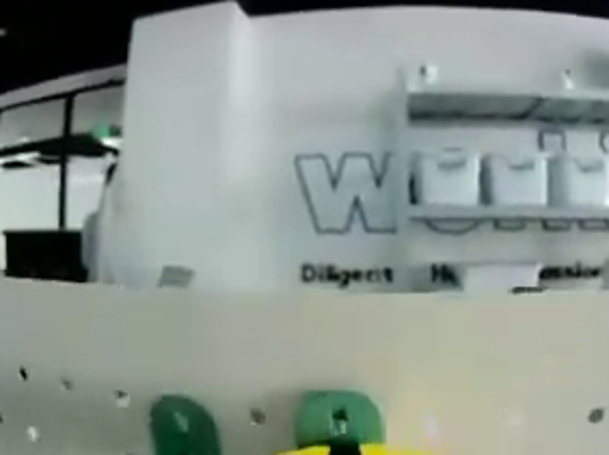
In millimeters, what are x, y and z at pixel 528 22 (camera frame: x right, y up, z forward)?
(1351, 1281, 2377)

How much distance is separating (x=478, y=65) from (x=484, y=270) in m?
1.243

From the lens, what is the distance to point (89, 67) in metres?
3.388

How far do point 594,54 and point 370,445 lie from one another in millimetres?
3019

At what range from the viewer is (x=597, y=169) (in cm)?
176.6

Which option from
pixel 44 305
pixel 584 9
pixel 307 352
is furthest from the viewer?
pixel 584 9

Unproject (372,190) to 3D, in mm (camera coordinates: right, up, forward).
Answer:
(386, 210, 2586)

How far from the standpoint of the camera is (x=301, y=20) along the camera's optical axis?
8.865 ft

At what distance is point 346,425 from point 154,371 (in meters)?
0.063

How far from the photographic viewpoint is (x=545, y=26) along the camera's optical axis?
7.711ft

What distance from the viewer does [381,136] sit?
2.581 m

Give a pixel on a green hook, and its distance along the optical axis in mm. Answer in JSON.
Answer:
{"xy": [342, 419], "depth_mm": 121}

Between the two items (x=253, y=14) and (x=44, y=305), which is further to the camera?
(x=253, y=14)

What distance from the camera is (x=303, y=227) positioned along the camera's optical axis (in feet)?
8.731

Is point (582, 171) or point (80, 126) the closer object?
point (582, 171)

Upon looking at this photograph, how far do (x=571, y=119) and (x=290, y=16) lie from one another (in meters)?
1.836

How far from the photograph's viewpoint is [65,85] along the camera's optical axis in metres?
3.589

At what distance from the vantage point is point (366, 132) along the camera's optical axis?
2600mm
